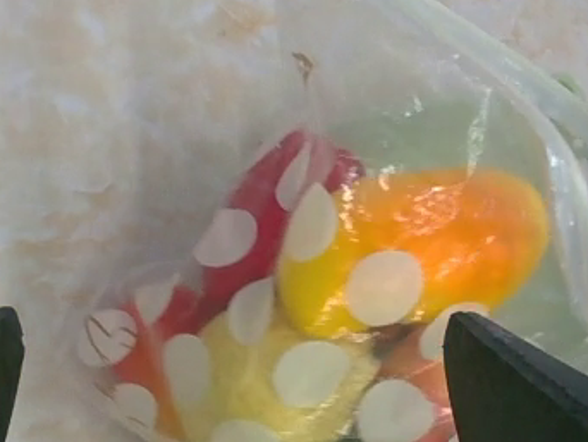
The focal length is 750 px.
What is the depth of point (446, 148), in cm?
28.0
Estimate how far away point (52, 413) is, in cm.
36.4
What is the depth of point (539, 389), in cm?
10.3
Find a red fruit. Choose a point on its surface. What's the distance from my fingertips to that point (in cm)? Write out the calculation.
Where the fingertips would meet: at (226, 333), depth ~ 14.9 cm
Red fruit: at (238, 248), depth ~ 29.4 cm
Forward = object depth - fingertip depth = 29.4 - 14.9 = 14.5 cm
Right of the fingertips ~ 0.4 cm
Down from the fingertips ~ -1.4 cm
Straight-line distance = sqrt(forward**2 + right**2 + down**2) = sqrt(14.5**2 + 0.4**2 + (-1.4)**2) = 14.6 cm
